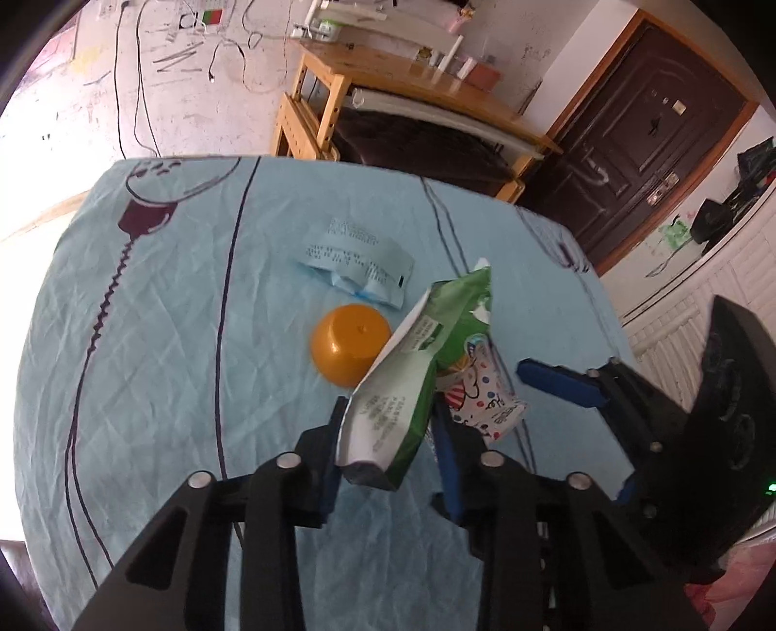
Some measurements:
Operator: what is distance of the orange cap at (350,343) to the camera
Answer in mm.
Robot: 134 mm
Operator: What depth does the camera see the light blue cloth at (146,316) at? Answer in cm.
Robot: 11.9 cm
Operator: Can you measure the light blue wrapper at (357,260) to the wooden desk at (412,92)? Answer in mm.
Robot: 813 mm
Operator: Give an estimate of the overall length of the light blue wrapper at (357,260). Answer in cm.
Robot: 6.9 cm
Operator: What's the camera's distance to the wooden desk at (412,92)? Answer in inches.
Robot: 25.9 in
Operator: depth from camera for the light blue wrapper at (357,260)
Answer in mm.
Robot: 175 mm
